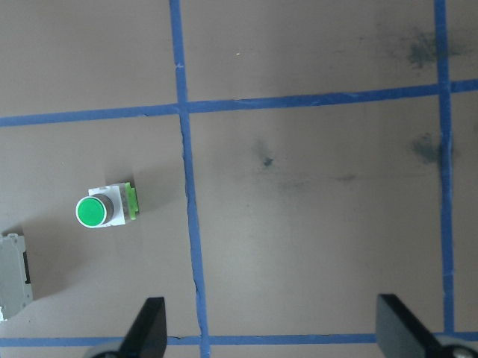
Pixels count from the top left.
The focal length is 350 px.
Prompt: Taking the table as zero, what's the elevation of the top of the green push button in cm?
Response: It reaches 6.1 cm.

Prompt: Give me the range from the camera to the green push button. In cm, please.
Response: Estimated at 29.2 cm.

